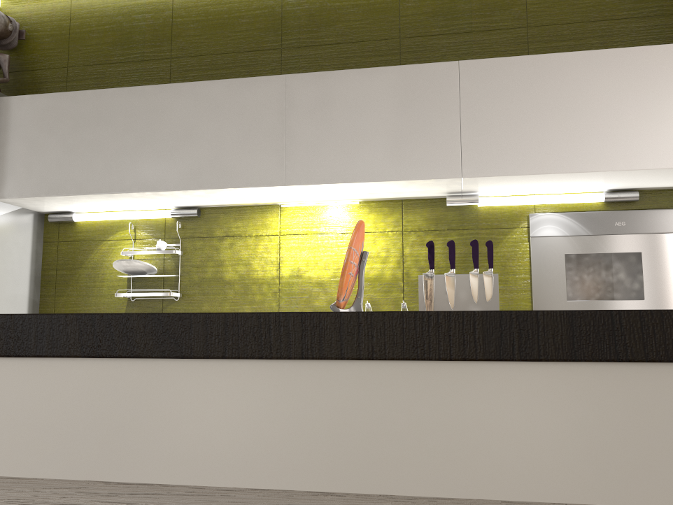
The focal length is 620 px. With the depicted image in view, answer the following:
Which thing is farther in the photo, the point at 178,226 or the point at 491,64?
the point at 178,226

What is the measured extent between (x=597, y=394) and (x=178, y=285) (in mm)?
2257

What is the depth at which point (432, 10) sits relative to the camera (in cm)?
261

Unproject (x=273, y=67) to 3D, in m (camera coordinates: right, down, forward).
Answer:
(-0.28, -0.81, 2.72)

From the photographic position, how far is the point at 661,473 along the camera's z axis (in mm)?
615

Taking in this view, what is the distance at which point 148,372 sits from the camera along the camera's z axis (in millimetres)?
733

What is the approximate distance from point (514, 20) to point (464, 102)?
0.60 metres

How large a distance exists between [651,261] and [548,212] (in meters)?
0.41

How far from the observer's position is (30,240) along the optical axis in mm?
2761

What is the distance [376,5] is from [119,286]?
5.43 ft

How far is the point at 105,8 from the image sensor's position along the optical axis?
2.92m

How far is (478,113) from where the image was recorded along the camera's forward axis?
85.9 inches

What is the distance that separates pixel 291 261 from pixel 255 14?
1126mm

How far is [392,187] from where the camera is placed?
7.59 ft

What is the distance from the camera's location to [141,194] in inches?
96.4

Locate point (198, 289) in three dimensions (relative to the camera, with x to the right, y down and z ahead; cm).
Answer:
(-59, 16, 267)

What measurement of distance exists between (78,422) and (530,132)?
5.96 feet

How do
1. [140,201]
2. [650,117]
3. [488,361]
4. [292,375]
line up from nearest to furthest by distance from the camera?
[488,361], [292,375], [650,117], [140,201]

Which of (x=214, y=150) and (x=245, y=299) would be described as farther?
(x=245, y=299)

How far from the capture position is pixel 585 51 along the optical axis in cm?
213

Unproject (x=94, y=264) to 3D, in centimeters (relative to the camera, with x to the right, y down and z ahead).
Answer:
(-108, 5, 278)

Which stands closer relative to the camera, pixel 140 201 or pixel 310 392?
pixel 310 392

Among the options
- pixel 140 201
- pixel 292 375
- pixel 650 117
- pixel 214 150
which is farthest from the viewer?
pixel 140 201
